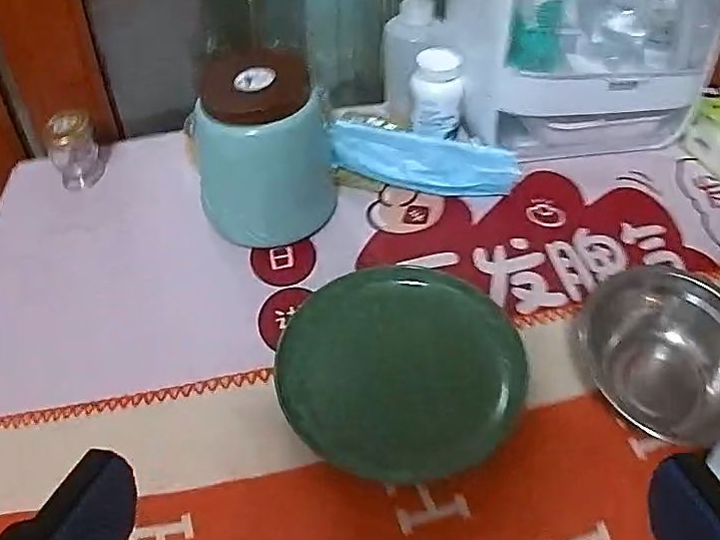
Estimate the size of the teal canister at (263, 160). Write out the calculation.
True span: about 16.0 cm
Opposite edges: (249, 52), (275, 245)
Apparent span = sqrt((275 - 249)^2 + (245 - 52)^2) = 195 px
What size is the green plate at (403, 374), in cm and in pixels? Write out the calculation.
True span: about 17.6 cm
Opposite edges: (282, 335), (521, 414)
Apparent span = sqrt((521 - 282)^2 + (414 - 335)^2) = 252 px
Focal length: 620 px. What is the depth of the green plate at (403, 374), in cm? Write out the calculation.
Depth = focal length * true span / apparent span = 620 * 17.6 / 252 = 43.3 cm
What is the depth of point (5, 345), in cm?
44.3
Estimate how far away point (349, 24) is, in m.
0.62
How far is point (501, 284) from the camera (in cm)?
49.8
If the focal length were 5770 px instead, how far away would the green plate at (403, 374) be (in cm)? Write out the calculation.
Depth = focal length * true span / apparent span = 5770 * 17.6 / 252 = 403.0 cm
